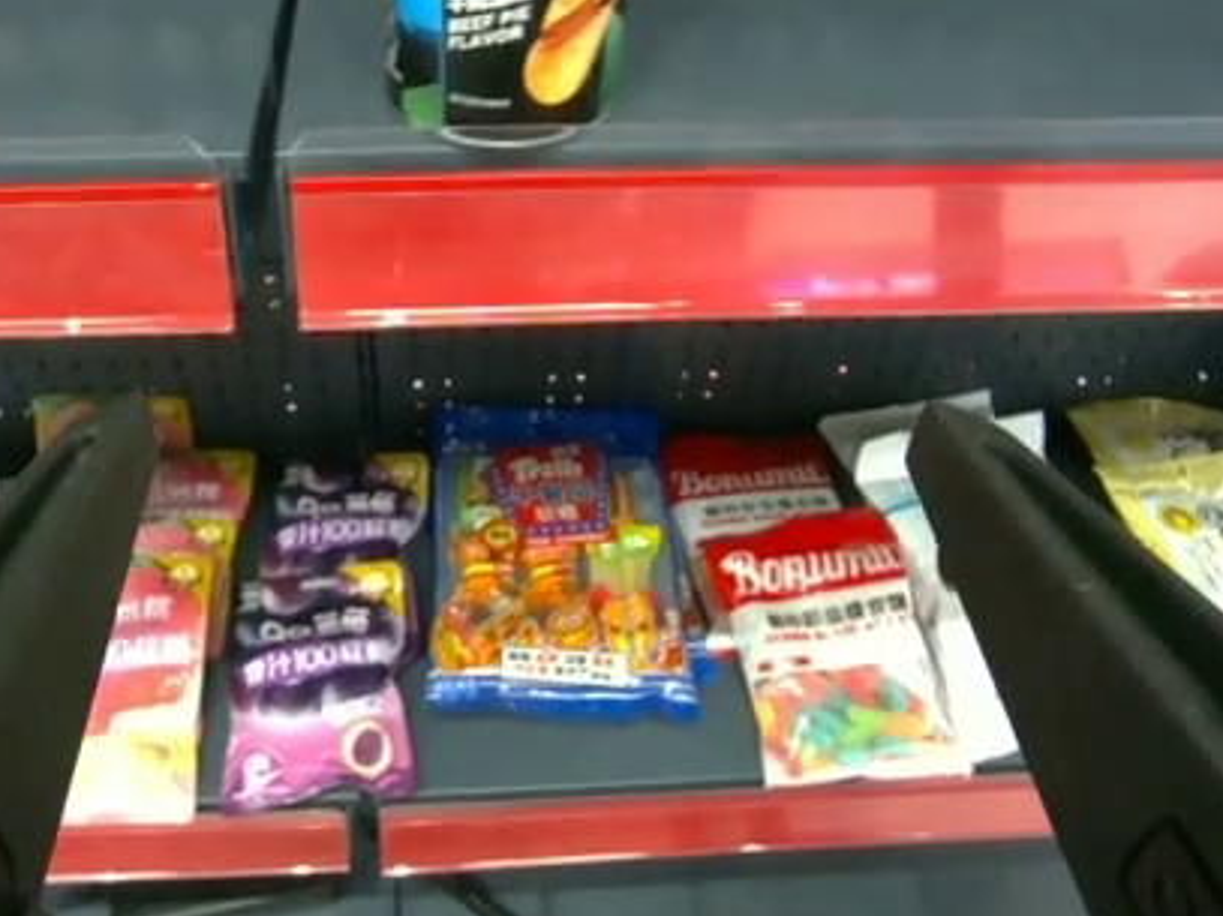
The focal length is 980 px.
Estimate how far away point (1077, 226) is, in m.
0.26
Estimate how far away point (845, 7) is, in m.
0.32
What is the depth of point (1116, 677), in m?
0.09
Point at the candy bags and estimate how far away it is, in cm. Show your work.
Position in the image: (554, 569)
Opposite edges: (436, 560), (673, 564)
Apparent size = √((673 - 436)² + (564 - 560)²) = 237 px
True size ≈ 15.1 cm
Depth = focal length · true size / apparent size = 980 · 15.1 / 237 = 62.4 cm
